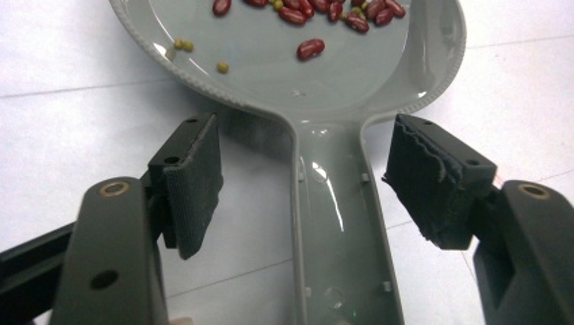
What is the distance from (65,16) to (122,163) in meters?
0.081

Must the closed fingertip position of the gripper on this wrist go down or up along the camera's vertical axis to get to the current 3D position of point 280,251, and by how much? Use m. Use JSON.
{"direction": "down", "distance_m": 0.040}

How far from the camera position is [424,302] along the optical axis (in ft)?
0.395

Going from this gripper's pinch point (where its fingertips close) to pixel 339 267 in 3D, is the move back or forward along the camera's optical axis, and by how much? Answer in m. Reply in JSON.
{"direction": "back", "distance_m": 0.030}

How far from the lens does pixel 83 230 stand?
0.050m

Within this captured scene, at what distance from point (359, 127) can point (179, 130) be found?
0.182ft

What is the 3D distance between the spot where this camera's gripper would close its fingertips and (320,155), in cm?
1.5

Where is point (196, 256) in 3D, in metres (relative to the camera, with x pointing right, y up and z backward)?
(-0.034, -0.035, -0.110)

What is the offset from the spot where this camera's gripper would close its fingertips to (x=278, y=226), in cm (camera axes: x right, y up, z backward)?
(-0.8, -3.1, -1.2)

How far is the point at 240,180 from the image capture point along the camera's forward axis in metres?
0.124

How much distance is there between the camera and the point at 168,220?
0.065 m

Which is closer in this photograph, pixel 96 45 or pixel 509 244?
pixel 509 244

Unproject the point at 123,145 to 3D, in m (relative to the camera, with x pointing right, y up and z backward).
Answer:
(-0.067, 0.007, -0.120)

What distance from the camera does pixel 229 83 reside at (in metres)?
0.142

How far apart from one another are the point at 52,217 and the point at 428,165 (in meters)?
0.126

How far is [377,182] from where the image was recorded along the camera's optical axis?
138 millimetres

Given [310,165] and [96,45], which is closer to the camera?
[310,165]

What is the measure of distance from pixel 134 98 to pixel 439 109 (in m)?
0.157

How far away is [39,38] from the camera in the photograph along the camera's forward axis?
0.131 meters

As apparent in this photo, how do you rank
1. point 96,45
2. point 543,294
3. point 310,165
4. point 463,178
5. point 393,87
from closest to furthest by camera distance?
point 543,294 → point 463,178 → point 310,165 → point 96,45 → point 393,87

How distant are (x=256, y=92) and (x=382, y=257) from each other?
0.097m

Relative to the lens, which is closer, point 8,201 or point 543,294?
point 543,294

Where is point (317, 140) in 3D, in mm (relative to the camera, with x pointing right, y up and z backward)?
(10, 7, -96)

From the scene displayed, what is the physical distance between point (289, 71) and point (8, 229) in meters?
0.131

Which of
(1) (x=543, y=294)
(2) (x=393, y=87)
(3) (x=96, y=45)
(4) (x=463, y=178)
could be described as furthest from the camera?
(2) (x=393, y=87)

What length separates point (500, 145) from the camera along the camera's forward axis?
0.162 meters

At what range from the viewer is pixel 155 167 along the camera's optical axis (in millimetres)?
62
